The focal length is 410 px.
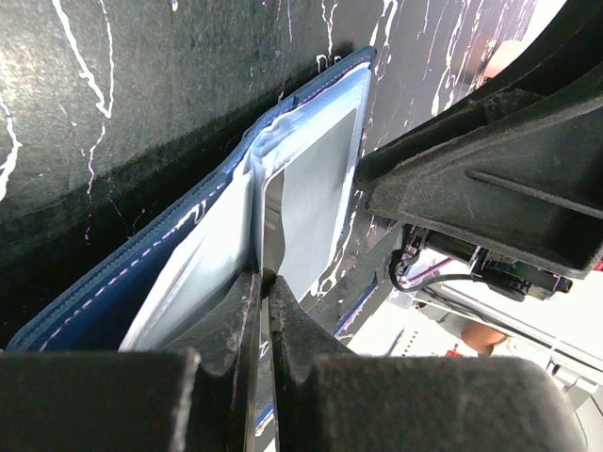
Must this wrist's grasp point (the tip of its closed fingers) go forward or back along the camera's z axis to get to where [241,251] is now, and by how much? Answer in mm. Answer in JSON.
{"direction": "back", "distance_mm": 23}

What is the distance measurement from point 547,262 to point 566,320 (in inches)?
27.22

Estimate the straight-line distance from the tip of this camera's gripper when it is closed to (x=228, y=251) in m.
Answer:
0.03

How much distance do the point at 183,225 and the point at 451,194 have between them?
97mm

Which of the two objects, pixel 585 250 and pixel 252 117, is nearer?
pixel 252 117

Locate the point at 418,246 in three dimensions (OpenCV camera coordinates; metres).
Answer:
(0.131, 0.023, 0.469)

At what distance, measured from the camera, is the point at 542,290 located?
429 millimetres

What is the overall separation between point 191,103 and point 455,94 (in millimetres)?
317

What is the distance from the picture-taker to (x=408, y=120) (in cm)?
26.5

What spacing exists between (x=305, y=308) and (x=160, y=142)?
0.17 meters

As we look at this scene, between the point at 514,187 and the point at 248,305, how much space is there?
10.1cm

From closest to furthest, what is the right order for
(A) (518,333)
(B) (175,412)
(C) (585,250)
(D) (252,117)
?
(B) (175,412) < (D) (252,117) < (C) (585,250) < (A) (518,333)

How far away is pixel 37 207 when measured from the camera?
73 millimetres

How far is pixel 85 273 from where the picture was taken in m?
0.09

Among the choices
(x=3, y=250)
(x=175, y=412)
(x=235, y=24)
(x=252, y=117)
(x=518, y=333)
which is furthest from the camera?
(x=518, y=333)

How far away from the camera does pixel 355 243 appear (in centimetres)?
28.1

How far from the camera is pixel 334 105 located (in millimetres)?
143

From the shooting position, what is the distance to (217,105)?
0.346 feet

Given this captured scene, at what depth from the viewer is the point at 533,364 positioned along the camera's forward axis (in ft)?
0.12

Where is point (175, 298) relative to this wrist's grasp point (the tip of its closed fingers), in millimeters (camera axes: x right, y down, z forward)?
(-18, -1, -47)

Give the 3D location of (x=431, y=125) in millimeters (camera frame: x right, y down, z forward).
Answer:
(50, -39, 161)

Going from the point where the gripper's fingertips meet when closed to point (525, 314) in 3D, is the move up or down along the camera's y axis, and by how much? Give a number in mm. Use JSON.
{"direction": "down", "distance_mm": 139}

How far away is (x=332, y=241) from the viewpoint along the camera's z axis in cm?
19.3

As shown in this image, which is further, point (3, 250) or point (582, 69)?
point (582, 69)

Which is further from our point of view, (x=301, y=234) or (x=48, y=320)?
(x=301, y=234)

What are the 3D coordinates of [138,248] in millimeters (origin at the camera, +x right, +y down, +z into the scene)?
(-36, 5, 87)
